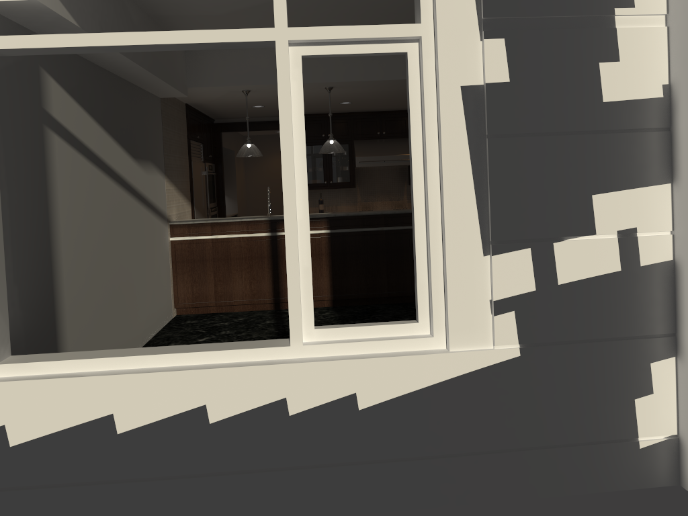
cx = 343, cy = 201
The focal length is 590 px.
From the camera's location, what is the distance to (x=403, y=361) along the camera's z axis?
2.97 metres

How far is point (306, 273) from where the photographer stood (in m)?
3.07

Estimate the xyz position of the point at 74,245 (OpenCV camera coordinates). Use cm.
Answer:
(-189, 31, 416)

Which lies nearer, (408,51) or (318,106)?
(408,51)

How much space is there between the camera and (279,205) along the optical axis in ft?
44.8

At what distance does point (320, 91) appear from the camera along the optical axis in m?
7.40

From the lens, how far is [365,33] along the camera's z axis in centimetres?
298

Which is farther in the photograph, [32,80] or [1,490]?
[32,80]

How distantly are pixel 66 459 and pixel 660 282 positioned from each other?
310 cm

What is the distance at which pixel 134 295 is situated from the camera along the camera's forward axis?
542 centimetres

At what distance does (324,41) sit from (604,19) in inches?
56.2

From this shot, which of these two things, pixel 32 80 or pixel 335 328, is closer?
pixel 335 328

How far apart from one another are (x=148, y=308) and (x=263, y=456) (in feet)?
10.7

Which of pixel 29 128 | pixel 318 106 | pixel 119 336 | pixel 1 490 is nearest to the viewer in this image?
pixel 1 490

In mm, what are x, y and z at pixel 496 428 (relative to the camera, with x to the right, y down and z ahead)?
(779, 1157, 3024)

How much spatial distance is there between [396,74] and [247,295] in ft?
10.0

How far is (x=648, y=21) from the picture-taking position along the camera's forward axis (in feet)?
9.95

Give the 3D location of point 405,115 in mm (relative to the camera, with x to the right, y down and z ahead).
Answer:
(1021, -1429, 9853)

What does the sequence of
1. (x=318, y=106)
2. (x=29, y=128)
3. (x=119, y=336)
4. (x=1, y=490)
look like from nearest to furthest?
(x=1, y=490) → (x=29, y=128) → (x=119, y=336) → (x=318, y=106)

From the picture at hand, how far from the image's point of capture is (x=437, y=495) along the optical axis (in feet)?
9.87

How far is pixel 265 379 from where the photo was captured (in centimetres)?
293

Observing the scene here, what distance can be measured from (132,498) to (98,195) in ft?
8.10

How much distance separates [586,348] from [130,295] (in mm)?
3877
